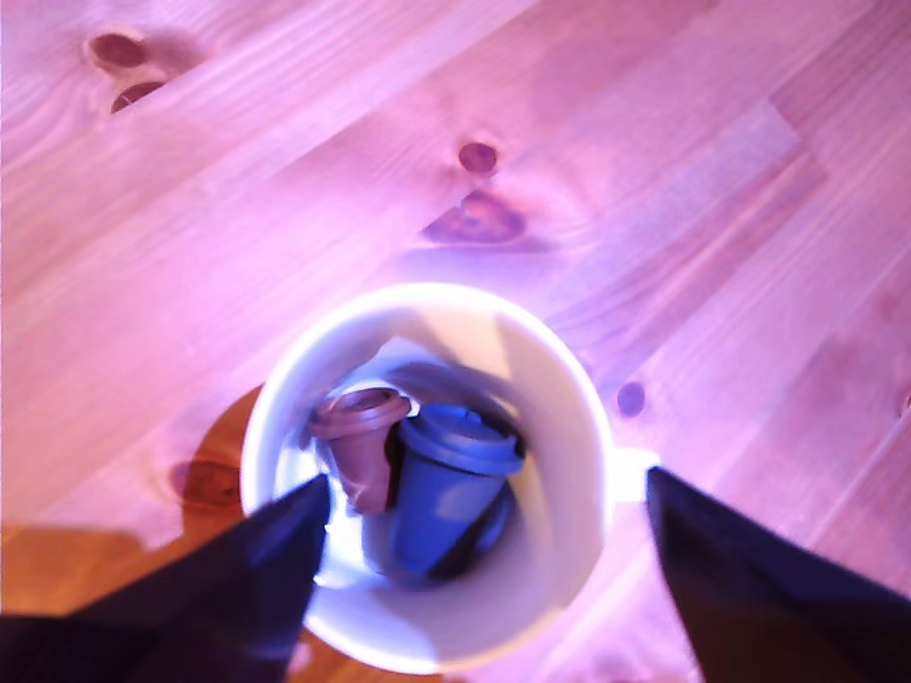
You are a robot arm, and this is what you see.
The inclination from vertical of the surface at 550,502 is 2 degrees.
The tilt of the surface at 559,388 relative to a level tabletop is 79 degrees.
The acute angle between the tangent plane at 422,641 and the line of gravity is 8 degrees.
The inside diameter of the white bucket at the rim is 8 centimetres.
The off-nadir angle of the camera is 19 degrees.
